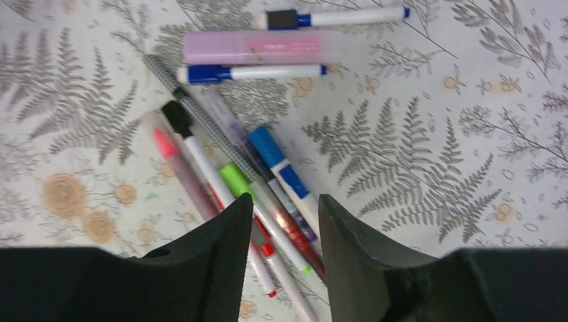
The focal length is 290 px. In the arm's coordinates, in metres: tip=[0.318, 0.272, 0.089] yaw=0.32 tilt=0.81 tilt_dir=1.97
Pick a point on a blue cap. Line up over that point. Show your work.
Blue cap: pixel (268, 150)
Where the gripper would land: (294, 182)
Gap right in the picture ≈ -0.019 m
Gap up in the picture ≈ 0.024 m
Picture right, in the arm's axes = (cos(yaw), sin(yaw)) = (cos(0.32), sin(0.32)) = (0.949, 0.315)
Picture up, in the arm's axes = (-sin(yaw), cos(yaw)) = (-0.315, 0.949)
Move = gap right × picture right + gap up × picture up = -0.019 × (0.949, 0.315) + 0.024 × (-0.315, 0.949) = (-0.026, 0.017) m
New position = tip + move = (0.318, 0.272) + (-0.026, 0.017) = (0.292, 0.289) m
Distance to move = √((-0.026)² + 0.017²) = 0.031 m
Lined up already (within 0.02 m)? 0.031 ≥ 0.02, so no
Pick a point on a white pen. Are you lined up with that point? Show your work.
White pen: pixel (197, 74)
Where the gripper would land: (294, 182)
Gap right in the picture ≈ -0.073 m
Gap up in the picture ≈ 0.082 m
Picture right, in the arm's axes = (cos(yaw), sin(yaw)) = (cos(0.32), sin(0.32)) = (0.949, 0.315)
Picture up, in the arm's axes = (-sin(yaw), cos(yaw)) = (-0.315, 0.949)
Move = gap right × picture right + gap up × picture up = -0.073 × (0.949, 0.315) + 0.082 × (-0.315, 0.949) = (-0.095, 0.055) m
New position = tip + move = (0.318, 0.272) + (-0.095, 0.055) = (0.223, 0.327) m
Distance to move = √((-0.095)² + 0.055²) = 0.110 m
Lined up (within 0.02 m)? 0.110 ≥ 0.02, so no
